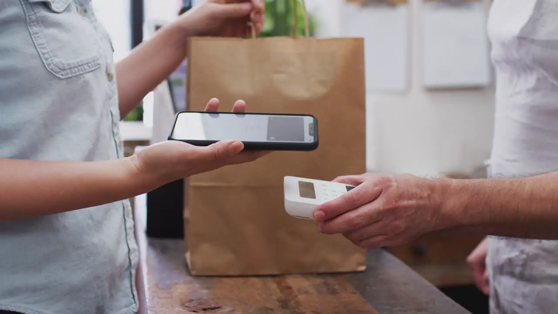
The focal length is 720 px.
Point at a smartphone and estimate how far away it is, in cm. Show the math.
Pixel: (247, 130)
Opposite edges: (173, 125), (317, 133)
Size in the image = √((317 − 173)² + (133 − 125)²) = 144 px
Physical size ≈ 15.0 cm
Depth = focal length × physical size ÷ size in the image = 720 × 15.0 ÷ 144 = 75.0 cm
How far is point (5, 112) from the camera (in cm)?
65.4
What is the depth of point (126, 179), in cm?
65.9
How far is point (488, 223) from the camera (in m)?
0.75
